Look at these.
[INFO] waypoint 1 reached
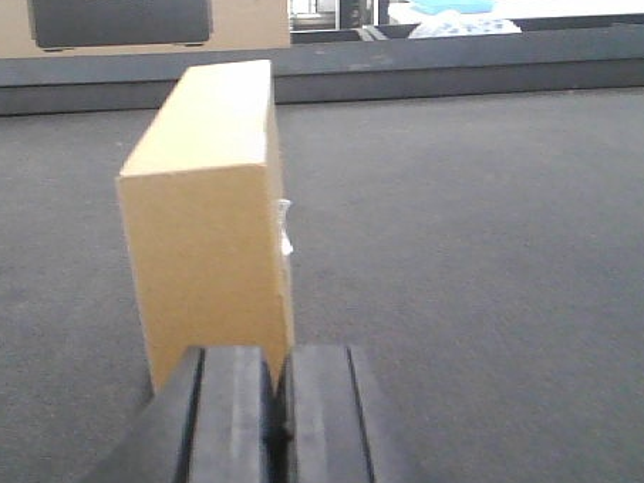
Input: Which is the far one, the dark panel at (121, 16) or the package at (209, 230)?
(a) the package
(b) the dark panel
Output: b
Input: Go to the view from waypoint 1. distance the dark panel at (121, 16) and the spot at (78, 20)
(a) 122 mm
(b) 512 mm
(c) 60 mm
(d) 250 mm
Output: c
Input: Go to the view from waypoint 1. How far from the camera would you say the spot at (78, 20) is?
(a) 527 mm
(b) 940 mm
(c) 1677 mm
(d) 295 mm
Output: b
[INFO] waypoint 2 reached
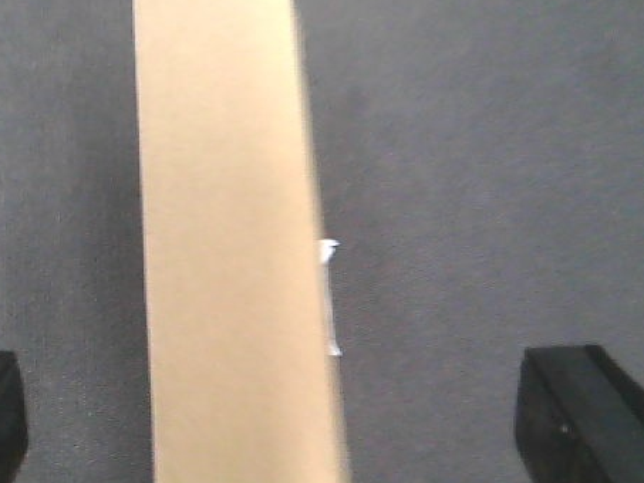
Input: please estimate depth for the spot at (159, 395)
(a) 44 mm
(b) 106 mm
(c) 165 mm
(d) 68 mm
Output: c
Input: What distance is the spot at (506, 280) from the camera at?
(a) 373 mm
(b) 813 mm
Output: a
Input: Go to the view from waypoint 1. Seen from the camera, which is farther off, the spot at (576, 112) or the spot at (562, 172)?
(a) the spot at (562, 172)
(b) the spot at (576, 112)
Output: b
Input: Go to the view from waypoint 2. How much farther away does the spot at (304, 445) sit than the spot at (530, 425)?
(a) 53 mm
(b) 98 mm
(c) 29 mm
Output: a
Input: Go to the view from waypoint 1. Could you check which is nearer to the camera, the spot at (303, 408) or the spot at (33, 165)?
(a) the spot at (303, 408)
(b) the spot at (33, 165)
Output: a
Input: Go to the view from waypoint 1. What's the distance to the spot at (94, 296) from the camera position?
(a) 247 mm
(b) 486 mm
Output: b
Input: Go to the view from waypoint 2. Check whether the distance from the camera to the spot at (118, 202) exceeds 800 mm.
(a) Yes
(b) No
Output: b
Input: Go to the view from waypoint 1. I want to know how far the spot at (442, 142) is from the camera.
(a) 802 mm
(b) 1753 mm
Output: a
